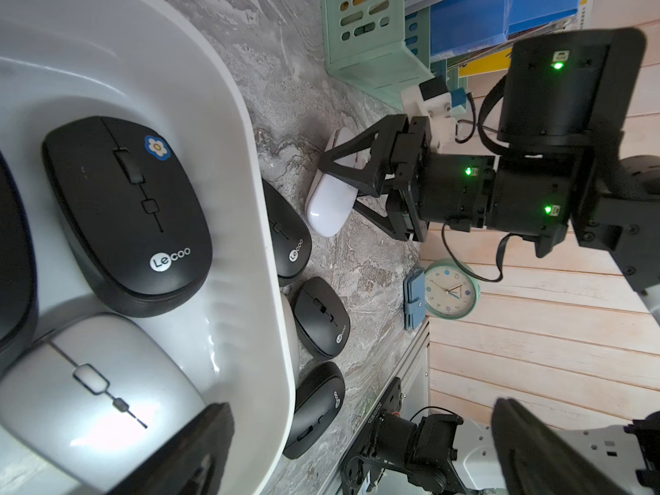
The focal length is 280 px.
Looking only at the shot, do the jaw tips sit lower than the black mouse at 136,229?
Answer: Yes.
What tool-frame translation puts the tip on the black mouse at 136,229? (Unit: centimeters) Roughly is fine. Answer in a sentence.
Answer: Head 11 cm to the left, 4 cm up and 6 cm forward.
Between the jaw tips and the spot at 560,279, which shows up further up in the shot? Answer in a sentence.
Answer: In the shot, the spot at 560,279 appears further up.
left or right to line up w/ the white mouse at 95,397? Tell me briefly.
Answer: Confirmed: left.
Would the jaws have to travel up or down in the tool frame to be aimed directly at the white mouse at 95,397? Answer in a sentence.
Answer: For pointing at the white mouse at 95,397, the required vertical shift in the end effector's frame is down.
